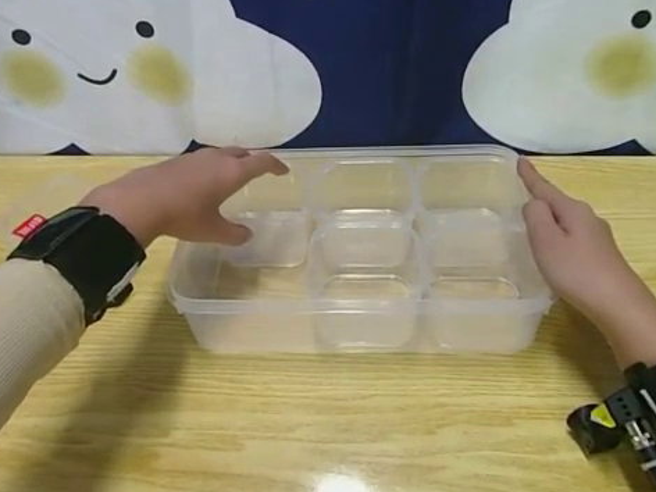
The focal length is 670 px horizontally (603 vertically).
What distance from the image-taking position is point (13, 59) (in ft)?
2.184

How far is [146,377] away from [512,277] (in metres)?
0.306

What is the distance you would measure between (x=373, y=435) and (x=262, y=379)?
9.5 centimetres

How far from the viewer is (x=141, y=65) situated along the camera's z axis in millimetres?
663

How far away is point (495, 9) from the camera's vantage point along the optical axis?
0.599m

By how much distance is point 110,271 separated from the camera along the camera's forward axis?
0.389 meters

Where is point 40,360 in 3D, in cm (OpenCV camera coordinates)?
(-15.2, 6.7, 35.3)

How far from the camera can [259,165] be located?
20.11 inches

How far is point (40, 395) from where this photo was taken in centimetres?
51.9

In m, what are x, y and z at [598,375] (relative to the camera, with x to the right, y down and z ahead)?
(0.195, 0.103, 0.500)

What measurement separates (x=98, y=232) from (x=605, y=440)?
34.9 centimetres

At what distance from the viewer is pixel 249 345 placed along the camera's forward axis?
53.8 cm

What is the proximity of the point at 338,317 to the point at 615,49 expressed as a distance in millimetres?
381

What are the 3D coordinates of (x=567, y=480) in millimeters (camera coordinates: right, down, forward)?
(153, 166, 449)

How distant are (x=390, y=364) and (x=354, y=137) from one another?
0.280m

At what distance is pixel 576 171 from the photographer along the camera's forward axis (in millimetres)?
655

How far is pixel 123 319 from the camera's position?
560 mm

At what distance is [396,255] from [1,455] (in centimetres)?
34.4
